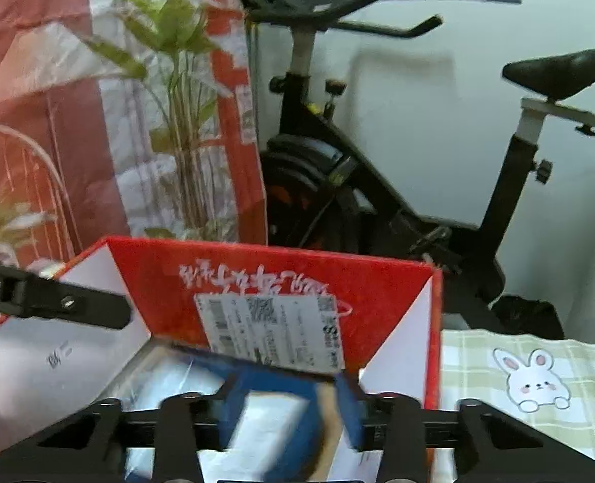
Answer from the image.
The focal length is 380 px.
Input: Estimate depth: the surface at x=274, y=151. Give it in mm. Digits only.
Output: 1043
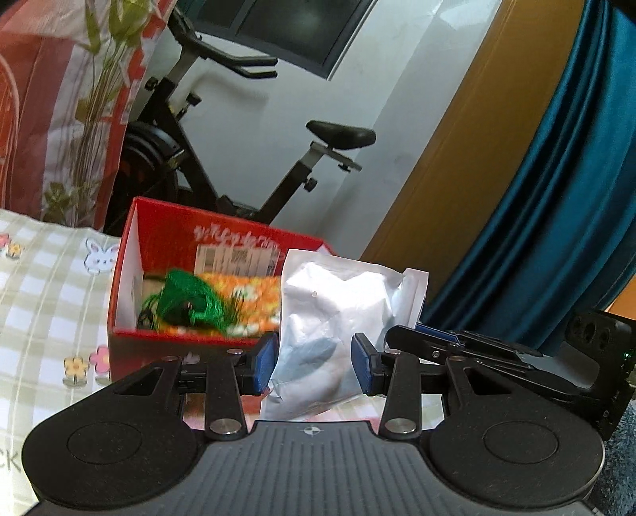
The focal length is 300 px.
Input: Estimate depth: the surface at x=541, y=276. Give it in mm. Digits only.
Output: 635
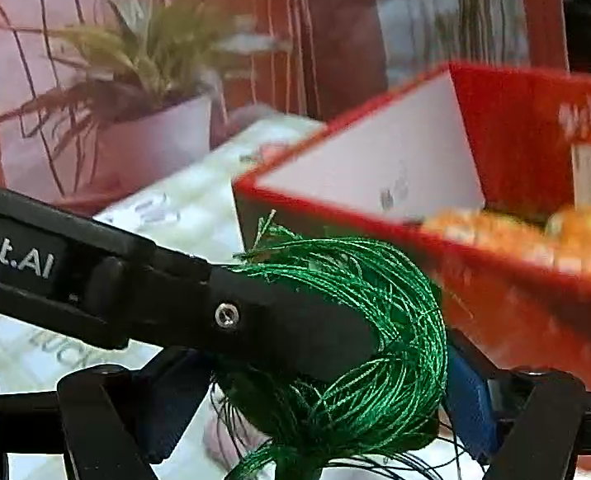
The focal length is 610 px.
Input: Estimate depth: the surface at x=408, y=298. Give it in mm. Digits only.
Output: 151
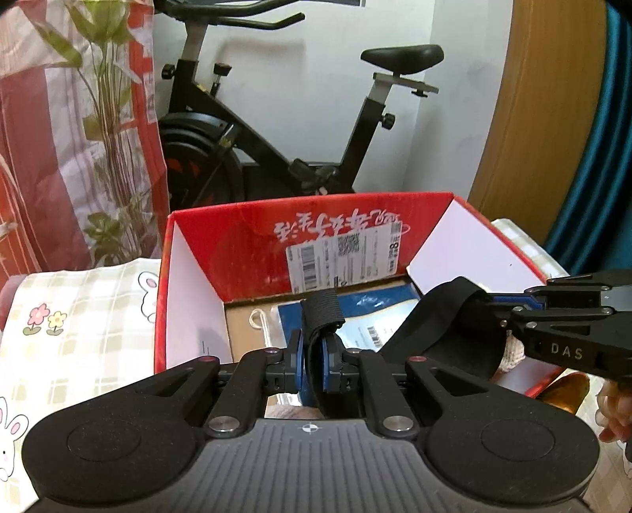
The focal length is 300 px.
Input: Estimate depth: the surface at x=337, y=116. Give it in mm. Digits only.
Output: 1053
